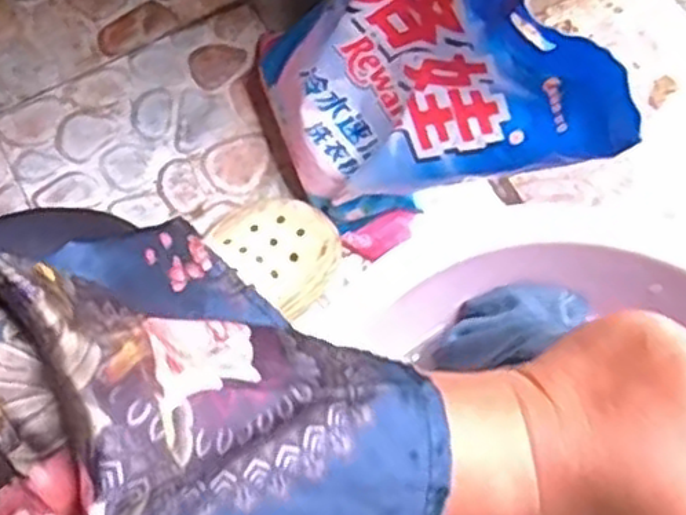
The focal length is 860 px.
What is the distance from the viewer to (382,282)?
2.473ft

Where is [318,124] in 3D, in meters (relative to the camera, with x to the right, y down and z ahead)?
(-0.022, -0.121, 0.776)

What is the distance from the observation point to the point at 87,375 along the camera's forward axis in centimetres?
24.3

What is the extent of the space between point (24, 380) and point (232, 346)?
0.071 m

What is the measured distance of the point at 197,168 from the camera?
0.840 meters

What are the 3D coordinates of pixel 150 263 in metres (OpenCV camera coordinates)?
(-0.080, 0.003, 0.357)

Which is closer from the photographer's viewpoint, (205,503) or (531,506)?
(205,503)

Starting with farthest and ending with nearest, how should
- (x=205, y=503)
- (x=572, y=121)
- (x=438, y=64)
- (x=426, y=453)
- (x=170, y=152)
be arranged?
1. (x=170, y=152)
2. (x=438, y=64)
3. (x=572, y=121)
4. (x=426, y=453)
5. (x=205, y=503)

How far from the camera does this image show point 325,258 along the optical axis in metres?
0.756

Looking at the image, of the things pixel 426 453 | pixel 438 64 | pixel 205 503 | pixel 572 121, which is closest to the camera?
pixel 205 503

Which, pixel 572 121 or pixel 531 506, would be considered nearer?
pixel 531 506

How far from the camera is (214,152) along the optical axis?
84.7 centimetres

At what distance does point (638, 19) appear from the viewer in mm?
885

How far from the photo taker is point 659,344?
31.8cm

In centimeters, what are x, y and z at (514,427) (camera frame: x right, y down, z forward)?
(6.1, 6.1, 31.7)

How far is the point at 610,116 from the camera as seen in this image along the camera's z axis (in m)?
0.600

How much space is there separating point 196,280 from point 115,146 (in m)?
0.505

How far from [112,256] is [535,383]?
0.171 m

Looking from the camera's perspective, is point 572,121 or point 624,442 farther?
point 572,121

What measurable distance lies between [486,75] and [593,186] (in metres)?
0.208

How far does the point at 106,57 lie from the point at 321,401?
2.215 ft

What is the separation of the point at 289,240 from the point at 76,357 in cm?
51.9

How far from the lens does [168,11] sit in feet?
2.911
